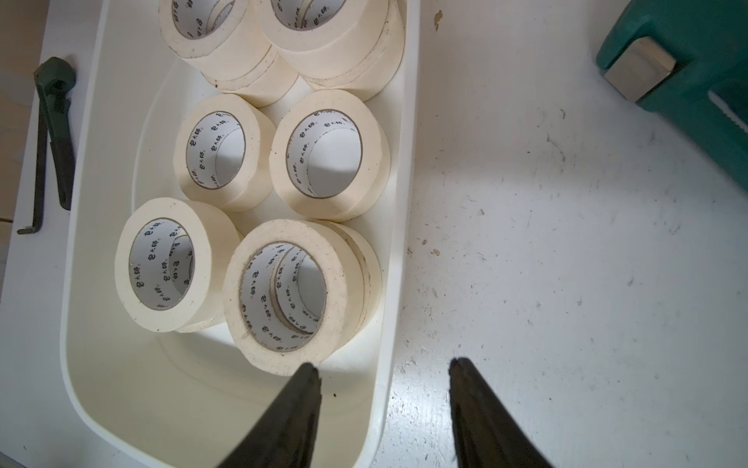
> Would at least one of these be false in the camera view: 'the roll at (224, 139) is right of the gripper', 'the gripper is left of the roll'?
yes
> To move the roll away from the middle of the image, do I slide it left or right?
left
